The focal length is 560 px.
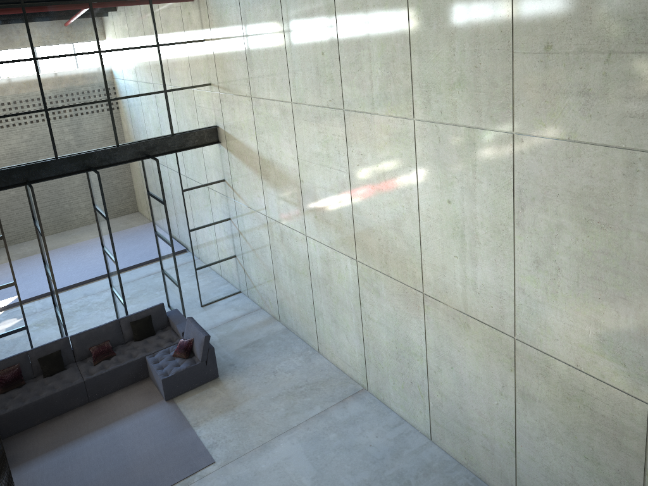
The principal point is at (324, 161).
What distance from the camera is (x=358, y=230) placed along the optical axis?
8080 millimetres

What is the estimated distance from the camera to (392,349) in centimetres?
804

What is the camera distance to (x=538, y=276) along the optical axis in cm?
557

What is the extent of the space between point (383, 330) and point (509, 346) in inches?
92.6

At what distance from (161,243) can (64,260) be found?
203 inches

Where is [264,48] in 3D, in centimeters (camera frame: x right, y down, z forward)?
(-98, -188, 919)

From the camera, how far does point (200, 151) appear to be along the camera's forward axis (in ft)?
37.8

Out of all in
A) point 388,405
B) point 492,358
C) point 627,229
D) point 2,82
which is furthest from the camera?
point 2,82

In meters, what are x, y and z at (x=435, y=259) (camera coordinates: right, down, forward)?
(1.36, 1.20, 6.82)

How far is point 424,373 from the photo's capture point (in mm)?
7513

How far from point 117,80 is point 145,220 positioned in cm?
861

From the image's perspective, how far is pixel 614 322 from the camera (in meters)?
4.99

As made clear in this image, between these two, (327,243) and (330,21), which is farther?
(327,243)

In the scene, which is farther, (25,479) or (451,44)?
(25,479)

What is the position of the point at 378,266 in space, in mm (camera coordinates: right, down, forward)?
(766, 1476, 7865)

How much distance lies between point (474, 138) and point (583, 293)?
1838 millimetres

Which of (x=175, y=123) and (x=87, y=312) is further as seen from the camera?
(x=87, y=312)

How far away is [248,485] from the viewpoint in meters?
7.30

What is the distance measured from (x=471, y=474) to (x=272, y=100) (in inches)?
243

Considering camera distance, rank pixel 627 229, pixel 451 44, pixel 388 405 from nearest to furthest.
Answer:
pixel 627 229 < pixel 451 44 < pixel 388 405

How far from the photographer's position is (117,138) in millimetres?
10499

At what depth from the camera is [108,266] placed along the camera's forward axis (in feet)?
36.8

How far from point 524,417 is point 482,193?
2.57 m
